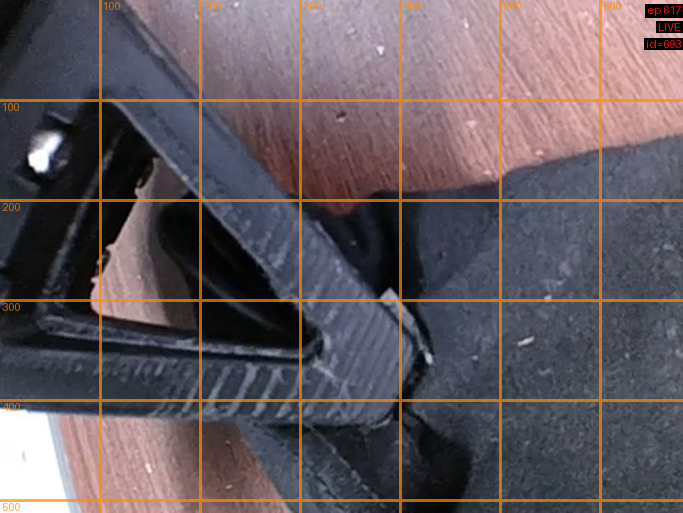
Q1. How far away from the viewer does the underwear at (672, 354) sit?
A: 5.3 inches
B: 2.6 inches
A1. B

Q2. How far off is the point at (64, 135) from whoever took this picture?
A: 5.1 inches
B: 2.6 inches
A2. B

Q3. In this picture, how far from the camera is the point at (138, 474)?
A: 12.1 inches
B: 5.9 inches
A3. B

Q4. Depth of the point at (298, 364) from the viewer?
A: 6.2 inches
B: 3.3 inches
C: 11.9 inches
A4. B

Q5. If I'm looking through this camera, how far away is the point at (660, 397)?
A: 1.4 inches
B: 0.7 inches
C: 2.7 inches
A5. C

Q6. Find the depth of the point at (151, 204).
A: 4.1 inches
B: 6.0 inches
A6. B

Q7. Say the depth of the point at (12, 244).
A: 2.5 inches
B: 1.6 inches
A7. A

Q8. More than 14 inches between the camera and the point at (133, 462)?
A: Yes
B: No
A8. B

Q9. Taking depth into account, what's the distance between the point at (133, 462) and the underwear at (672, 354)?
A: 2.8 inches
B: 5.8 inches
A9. B

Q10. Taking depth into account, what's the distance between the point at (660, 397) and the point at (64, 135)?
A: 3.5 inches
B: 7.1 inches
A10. A

